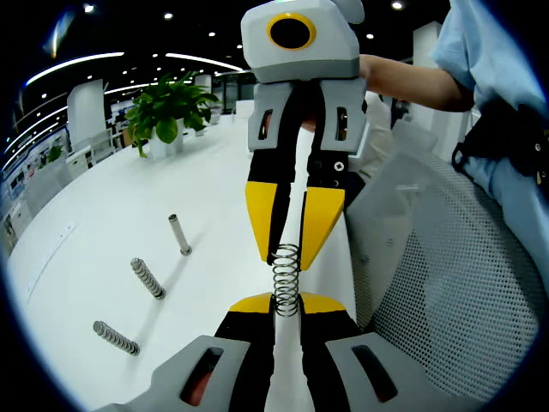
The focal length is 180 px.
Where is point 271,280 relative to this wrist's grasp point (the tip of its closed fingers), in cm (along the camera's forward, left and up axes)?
(8.0, 1.5, -2.3)

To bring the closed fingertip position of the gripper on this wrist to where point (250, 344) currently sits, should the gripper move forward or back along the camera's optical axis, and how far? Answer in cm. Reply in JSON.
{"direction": "back", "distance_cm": 6.2}

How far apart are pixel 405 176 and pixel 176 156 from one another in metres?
0.653

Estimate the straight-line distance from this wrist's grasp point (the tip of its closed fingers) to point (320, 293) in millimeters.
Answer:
84

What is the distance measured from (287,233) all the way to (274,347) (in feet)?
0.528

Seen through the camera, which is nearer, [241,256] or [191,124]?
[241,256]

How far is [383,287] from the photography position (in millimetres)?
180

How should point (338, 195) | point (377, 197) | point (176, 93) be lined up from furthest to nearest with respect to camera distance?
point (176, 93) → point (377, 197) → point (338, 195)

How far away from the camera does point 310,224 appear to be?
3.76 inches

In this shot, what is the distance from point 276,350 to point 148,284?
0.146 metres

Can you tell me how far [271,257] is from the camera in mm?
107

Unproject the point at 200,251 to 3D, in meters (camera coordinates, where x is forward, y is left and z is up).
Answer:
(0.223, 0.110, -0.057)

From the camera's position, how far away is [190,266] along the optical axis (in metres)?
0.201

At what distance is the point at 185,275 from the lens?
189 millimetres

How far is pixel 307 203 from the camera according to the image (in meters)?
0.097

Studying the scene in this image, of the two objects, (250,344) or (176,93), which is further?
(176,93)

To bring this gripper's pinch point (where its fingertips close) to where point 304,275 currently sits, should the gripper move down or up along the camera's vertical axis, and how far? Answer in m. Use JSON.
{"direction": "down", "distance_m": 0.020}

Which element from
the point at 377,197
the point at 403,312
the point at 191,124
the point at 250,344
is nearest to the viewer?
the point at 250,344

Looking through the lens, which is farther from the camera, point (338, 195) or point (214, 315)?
point (214, 315)

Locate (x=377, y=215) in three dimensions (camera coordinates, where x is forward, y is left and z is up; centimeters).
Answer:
(24.3, -14.0, -1.1)

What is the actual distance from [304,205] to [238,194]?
267 mm

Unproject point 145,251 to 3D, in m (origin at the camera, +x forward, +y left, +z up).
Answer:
(0.207, 0.201, -0.064)

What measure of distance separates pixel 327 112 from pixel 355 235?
0.212 m

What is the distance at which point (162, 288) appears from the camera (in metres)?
0.167

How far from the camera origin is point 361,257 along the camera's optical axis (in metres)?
0.234

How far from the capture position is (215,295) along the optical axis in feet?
0.567

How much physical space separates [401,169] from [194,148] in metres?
0.667
